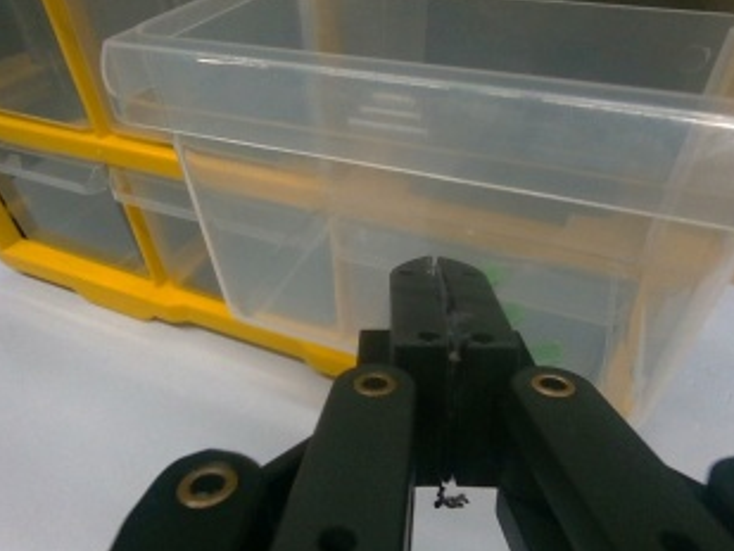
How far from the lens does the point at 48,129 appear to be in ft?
0.840

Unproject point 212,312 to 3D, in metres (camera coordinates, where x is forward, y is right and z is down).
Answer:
(0.292, -0.086, 0.021)

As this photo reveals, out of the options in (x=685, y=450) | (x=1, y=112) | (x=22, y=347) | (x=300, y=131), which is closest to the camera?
(x=300, y=131)

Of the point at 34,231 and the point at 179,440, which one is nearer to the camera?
the point at 179,440

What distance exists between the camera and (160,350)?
30.0 centimetres

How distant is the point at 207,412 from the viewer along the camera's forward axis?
26.8 centimetres

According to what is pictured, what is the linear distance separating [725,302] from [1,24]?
415mm

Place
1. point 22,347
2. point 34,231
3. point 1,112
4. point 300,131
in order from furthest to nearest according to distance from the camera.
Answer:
point 34,231
point 22,347
point 1,112
point 300,131

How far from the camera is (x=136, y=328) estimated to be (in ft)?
1.030

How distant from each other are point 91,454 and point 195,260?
108mm

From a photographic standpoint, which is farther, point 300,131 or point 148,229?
point 148,229

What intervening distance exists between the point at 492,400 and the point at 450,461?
1.3cm

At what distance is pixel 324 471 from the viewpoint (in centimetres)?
5.8

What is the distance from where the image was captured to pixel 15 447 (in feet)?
0.845

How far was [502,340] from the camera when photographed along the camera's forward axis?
8.1 cm

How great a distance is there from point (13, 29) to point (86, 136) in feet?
0.167

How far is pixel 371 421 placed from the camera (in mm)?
66

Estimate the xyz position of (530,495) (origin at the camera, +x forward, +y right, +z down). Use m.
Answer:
(0.070, 0.022, 0.030)

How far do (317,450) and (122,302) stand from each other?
29.0 cm

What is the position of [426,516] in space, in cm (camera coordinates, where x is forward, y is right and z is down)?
(22.4, 2.6, 10.5)

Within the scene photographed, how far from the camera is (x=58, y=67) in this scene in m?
0.230

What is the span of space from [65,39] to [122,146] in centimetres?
4.7

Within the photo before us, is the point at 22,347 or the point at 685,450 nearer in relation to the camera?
the point at 685,450
